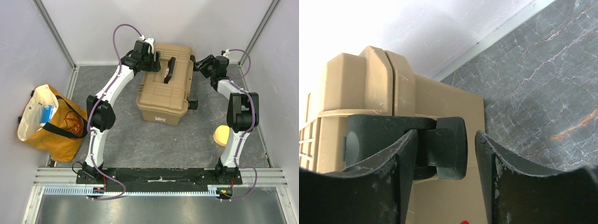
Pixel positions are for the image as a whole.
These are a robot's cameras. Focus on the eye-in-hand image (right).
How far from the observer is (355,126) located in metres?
0.134

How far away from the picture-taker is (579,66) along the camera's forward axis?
0.206m

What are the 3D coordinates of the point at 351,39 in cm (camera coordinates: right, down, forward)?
(-15.3, -11.6, 28.8)

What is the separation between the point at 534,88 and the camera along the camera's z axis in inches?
9.48

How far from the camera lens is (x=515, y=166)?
0.077 meters

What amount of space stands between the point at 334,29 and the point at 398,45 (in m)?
0.096

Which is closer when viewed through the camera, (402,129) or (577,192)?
(577,192)

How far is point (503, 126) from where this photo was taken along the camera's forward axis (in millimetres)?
269

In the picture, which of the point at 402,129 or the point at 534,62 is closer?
the point at 402,129

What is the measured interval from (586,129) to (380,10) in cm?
29.4

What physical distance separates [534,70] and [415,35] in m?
0.195

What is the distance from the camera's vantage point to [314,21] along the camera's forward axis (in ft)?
0.812

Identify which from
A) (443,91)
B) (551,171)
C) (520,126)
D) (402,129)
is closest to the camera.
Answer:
(551,171)

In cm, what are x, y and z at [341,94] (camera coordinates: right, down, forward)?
(-8.4, -1.5, 14.4)

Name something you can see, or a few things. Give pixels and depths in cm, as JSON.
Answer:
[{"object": "black latch", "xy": [448, 149], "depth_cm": 14.6}]

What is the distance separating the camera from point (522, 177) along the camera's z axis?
5.8 centimetres

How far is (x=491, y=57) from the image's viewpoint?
0.970 feet

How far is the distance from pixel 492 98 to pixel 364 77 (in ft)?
0.631
